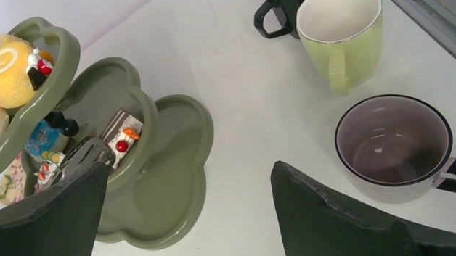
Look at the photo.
Going by the picture, should the green mug near x=340, y=11 be shifted left or right to make it less off-centre?
=> left
If this image were split down the middle into two tiles, which tile would hold the green mug near x=340, y=11, left or right?
=> right
If the gripper swept sideways toward the dark-rimmed mug near x=393, y=135, which of its sides, right or left, would the gripper reach first, as seen from the camera?
=> left
